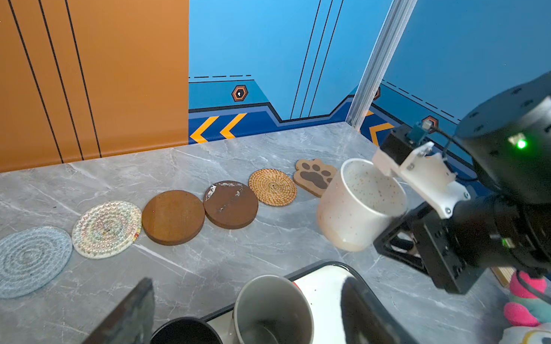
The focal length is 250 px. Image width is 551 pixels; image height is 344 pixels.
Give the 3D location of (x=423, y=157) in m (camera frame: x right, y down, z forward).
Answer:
(0.153, -0.016, 0.281)

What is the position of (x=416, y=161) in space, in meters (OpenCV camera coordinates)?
(0.146, -0.012, 0.282)

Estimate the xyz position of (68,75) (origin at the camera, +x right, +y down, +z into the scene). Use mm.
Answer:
(-384, -167, 415)

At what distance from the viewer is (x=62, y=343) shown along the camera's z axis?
0.960ft

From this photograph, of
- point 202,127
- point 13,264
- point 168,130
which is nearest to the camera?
point 13,264

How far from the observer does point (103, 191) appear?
17.92 inches

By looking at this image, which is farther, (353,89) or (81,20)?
(353,89)

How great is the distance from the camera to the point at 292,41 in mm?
623

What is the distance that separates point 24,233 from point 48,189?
97 millimetres

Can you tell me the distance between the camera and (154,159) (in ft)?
1.793

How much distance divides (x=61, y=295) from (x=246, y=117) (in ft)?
1.695

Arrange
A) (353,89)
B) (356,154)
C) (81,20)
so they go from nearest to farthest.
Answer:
(81,20), (356,154), (353,89)

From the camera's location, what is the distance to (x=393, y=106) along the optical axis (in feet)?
2.677

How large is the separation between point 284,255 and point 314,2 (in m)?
0.540

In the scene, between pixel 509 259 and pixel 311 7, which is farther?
pixel 311 7

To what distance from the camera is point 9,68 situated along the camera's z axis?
36.5 cm

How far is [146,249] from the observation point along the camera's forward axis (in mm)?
398

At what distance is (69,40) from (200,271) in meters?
0.431

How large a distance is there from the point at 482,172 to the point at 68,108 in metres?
0.625

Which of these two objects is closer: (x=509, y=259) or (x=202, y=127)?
(x=509, y=259)

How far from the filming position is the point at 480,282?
1.688 ft

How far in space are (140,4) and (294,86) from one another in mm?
430

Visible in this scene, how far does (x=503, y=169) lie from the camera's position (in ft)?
0.624
